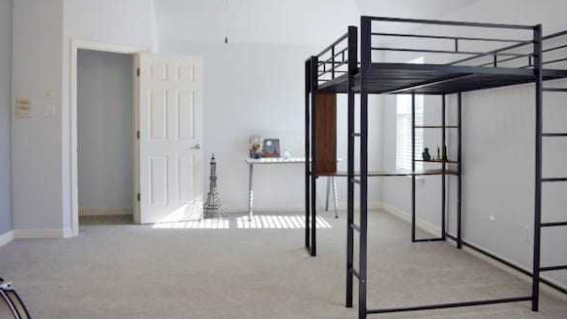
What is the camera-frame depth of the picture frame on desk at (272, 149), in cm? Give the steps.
Edges: (271, 138), (271, 157)
True size parallel to the image plane ≈ 28.0 cm
Apparent size = 157 - 138 = 19 px
Focal length ≈ 440 px
Distance = focal length · true size / apparent size = 440 · 28.0 / 19 = 648.4 cm
